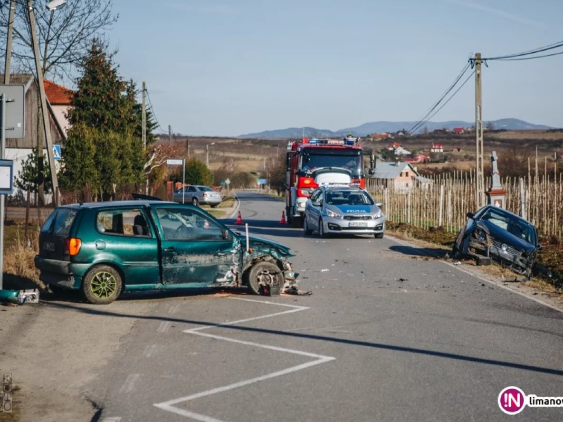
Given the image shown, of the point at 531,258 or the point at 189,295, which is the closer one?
the point at 189,295

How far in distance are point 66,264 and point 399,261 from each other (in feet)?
30.7

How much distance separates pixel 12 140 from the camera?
177 feet

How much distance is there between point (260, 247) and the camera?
495 inches

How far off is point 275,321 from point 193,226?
2590 mm

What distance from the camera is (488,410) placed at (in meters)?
6.24

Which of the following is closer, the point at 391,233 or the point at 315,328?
the point at 315,328

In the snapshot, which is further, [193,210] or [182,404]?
[193,210]

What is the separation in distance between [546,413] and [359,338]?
3241 mm

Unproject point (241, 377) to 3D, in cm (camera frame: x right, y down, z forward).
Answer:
(-37, 156, 736)

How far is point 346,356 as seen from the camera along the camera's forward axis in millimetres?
8245

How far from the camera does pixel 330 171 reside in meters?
30.3

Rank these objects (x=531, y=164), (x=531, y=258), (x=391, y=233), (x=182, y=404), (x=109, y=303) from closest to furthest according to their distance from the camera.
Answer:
(x=182, y=404) < (x=109, y=303) < (x=531, y=258) < (x=391, y=233) < (x=531, y=164)

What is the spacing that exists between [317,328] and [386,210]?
3096 cm

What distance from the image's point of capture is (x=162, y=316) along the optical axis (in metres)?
10.9

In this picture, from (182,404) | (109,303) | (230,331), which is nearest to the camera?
(182,404)

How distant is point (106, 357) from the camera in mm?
8367

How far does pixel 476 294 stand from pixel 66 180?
2574cm

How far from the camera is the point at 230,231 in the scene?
41.4 ft

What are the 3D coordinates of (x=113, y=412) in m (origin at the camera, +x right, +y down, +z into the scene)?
(-1.34, 1.60, 6.24)

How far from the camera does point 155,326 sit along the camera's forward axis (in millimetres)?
10126

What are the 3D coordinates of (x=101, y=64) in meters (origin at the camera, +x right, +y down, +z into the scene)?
(-10.29, -8.35, 44.74)

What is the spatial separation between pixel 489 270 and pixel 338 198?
1004cm
